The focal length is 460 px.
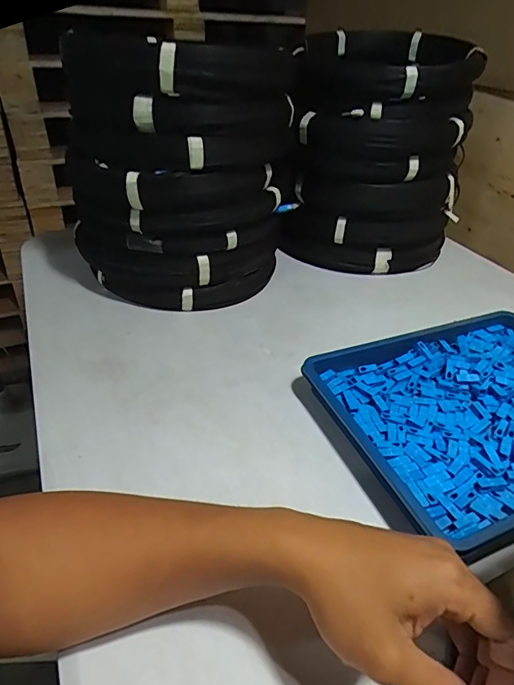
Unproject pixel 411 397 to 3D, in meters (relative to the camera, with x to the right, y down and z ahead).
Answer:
(0.170, 0.060, 0.509)

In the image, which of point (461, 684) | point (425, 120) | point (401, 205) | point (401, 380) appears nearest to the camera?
point (461, 684)

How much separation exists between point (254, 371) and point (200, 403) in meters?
0.091

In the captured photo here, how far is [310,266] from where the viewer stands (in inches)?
28.61

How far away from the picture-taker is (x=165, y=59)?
0.433 m

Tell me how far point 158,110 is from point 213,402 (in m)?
0.309

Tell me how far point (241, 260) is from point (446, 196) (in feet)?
1.130

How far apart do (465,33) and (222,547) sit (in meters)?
1.425

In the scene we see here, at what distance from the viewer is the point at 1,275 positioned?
4.552 ft

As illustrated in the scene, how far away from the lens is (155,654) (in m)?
0.303

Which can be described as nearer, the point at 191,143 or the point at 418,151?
the point at 191,143

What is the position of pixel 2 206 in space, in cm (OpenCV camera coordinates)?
(-71.4, -38.2, 126.7)

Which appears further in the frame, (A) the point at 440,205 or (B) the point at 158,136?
(A) the point at 440,205

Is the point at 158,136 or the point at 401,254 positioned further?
the point at 401,254

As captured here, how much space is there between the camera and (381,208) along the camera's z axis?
67.9 centimetres

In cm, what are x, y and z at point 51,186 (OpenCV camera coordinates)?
(-57.5, -43.6, 126.6)

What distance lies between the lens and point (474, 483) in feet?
1.347

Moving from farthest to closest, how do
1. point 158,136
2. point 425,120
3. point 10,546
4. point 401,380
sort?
point 425,120, point 401,380, point 158,136, point 10,546

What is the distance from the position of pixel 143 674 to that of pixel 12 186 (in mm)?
1281

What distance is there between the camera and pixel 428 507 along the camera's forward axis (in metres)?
0.390

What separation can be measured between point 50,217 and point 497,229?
3.828 ft

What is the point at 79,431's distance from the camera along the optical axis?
1.495 feet

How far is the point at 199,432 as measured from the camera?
0.445 meters
